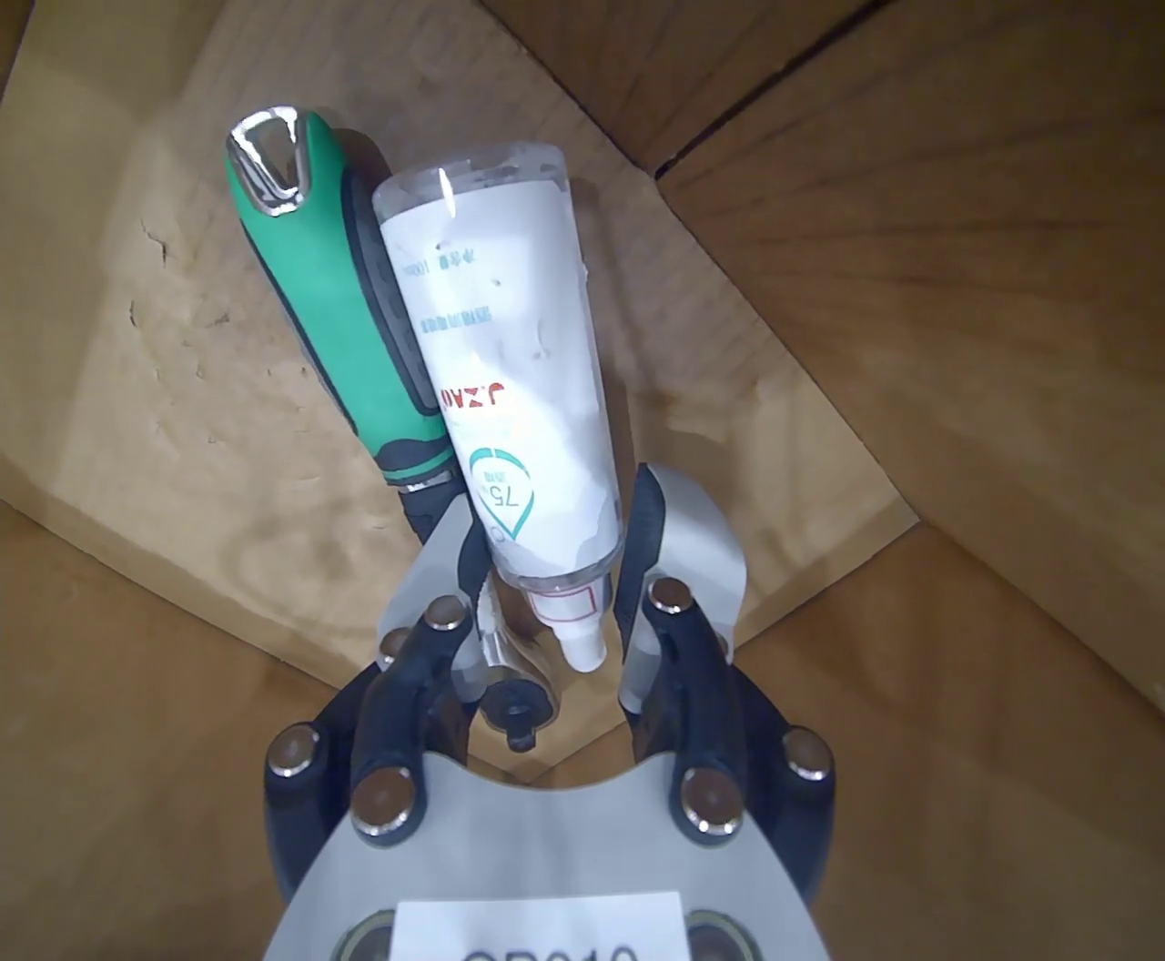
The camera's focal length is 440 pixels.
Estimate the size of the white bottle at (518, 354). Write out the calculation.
True span ≈ 12.8 cm
Edges: (461, 155), (605, 651)
Apparent span = sqrt((605 - 461)^2 + (651 - 155)^2) = 516 px
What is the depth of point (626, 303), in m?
0.119
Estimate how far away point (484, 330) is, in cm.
8.4
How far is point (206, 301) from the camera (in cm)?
11.6
